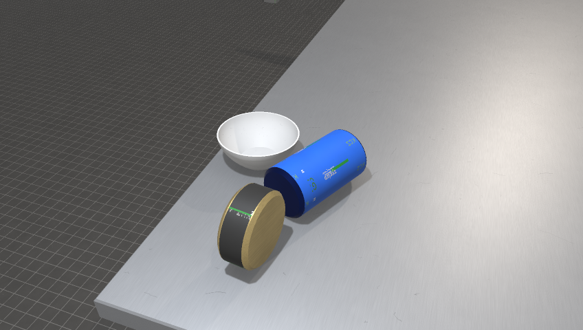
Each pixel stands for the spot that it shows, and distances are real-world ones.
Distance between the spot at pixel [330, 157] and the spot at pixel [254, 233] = 15.0 centimeters
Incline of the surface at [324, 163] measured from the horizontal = 34 deg
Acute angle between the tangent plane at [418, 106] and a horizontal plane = 0 deg
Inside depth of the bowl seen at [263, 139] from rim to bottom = 4.1 centimeters
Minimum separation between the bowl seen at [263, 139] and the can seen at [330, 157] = 1.6 centimeters
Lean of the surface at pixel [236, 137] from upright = 38 deg
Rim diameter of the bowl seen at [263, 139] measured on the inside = 10.6 centimeters
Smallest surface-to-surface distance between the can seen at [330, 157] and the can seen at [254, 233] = 1.8 centimeters
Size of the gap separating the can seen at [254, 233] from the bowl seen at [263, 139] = 7.6 centimeters
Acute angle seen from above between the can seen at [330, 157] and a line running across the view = 46 deg
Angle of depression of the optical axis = 37 deg
